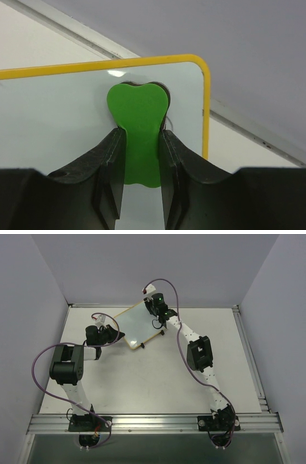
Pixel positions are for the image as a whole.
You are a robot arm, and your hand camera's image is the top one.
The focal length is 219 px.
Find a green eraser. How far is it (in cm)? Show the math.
Pixel: (138, 104)
Endpoints: (136, 183), (138, 85)
Apparent size = √((138 - 136)² + (183 - 85)²) = 98 px
Physical size ≈ 6.6 cm
Depth = focal length · physical size / apparent size = 219 · 6.6 / 98 = 14.7 cm
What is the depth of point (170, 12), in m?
0.281
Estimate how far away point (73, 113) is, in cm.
15.1
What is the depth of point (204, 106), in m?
0.183
